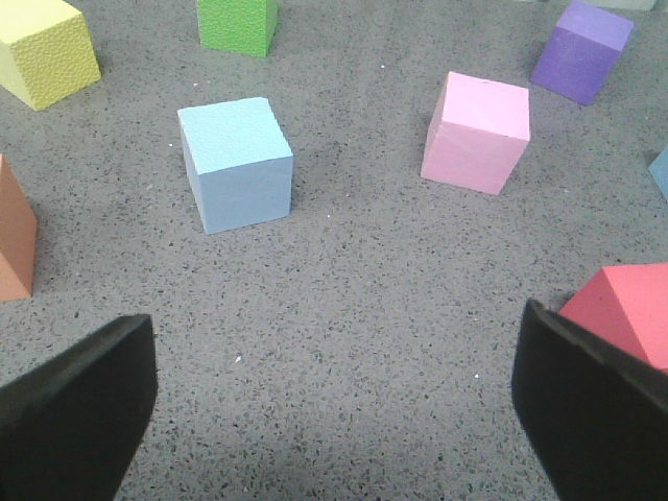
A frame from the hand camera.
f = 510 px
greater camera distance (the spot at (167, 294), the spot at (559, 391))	the spot at (167, 294)
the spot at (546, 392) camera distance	3.5 inches
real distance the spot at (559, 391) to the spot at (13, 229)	11.8 inches
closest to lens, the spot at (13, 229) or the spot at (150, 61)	the spot at (13, 229)
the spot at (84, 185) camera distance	14.2 inches
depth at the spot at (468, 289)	13.5 inches
